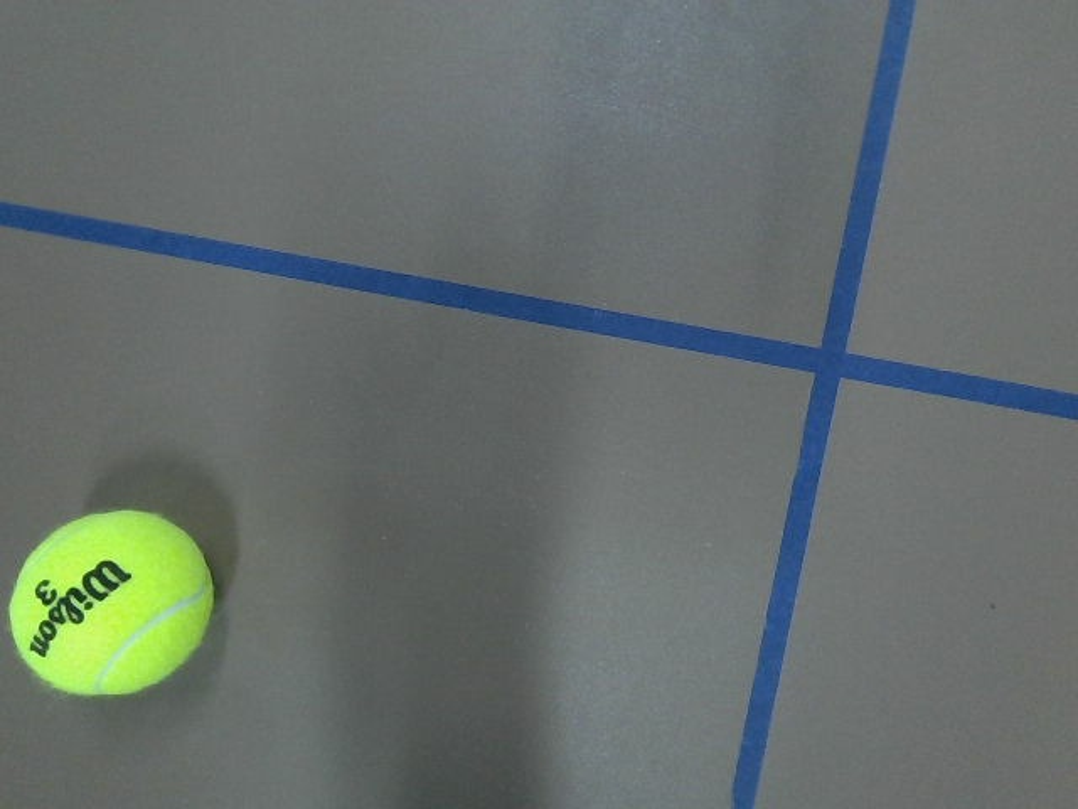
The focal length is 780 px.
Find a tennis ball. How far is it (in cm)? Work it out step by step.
Pixel: (110, 605)
Opposite edges: (111, 513), (111, 693)
Size in the image = 693 − 513 = 180 px
Physical size ≈ 6.5 cm
Depth = focal length × physical size / size in the image = 780 × 6.5 / 180 = 28.2 cm
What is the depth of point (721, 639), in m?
0.32
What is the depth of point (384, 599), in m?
0.33
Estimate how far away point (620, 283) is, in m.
0.32
